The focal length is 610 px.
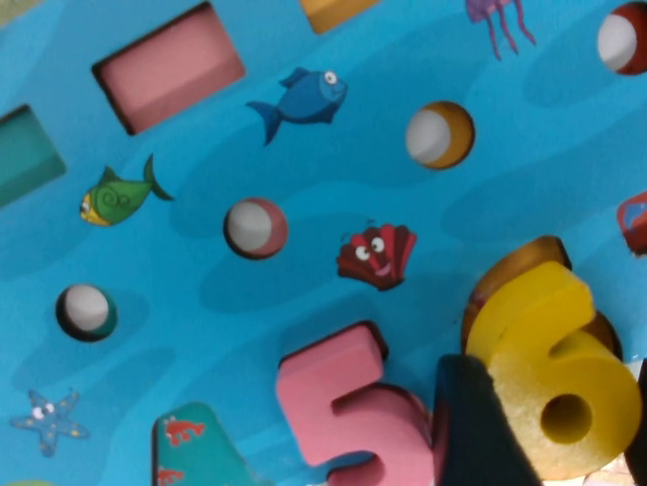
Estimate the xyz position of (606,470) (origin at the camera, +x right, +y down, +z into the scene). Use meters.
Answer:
(0.058, 0.046, 0.129)

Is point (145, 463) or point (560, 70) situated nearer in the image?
point (560, 70)

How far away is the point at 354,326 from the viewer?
11.9cm

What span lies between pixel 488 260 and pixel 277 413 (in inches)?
2.03

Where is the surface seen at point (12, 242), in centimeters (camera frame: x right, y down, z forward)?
(-5.9, -0.1, 11.7)

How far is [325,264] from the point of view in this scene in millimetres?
116

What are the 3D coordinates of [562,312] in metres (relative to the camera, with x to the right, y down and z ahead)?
(0.040, 0.011, 0.103)

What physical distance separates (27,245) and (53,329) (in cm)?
1.7

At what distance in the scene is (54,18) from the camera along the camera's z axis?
106 mm

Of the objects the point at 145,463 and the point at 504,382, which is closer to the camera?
the point at 504,382

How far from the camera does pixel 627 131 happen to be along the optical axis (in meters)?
0.108

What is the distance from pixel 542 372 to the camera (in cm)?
10.6

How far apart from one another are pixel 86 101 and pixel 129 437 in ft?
0.221

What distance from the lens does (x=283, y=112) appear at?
0.109m

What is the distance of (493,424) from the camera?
0.289 feet

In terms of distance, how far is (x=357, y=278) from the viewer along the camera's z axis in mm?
116

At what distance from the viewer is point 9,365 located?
124 millimetres

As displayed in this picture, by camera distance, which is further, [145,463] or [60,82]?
[145,463]

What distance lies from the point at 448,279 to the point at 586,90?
0.041m

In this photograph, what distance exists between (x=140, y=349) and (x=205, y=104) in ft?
0.163
